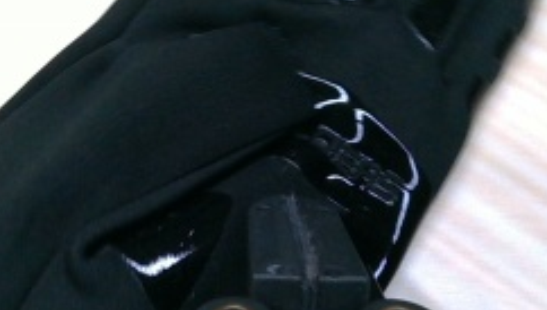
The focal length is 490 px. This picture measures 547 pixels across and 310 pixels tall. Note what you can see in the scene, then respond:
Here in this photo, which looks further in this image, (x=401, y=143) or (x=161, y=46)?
(x=161, y=46)

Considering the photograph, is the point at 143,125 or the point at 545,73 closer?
the point at 143,125

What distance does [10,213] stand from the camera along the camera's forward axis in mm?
99

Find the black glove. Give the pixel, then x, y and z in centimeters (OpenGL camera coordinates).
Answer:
(100, 155), at (-3.9, 0.0, -11.0)

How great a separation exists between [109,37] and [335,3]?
0.066 meters

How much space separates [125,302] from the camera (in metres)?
0.094

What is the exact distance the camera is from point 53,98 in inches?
4.84

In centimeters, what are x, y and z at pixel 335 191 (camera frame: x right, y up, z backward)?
(1.4, -0.8, -11.2)

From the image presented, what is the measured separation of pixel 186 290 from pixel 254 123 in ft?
0.144

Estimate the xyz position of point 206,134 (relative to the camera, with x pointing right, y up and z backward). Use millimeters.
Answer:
(-16, 5, -117)

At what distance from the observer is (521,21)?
144 mm

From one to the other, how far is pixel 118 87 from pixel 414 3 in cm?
8.7

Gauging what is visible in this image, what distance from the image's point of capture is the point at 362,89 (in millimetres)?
128

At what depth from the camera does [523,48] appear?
0.143 metres

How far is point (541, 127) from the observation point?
0.138 meters

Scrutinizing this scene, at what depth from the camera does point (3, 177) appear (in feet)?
0.345
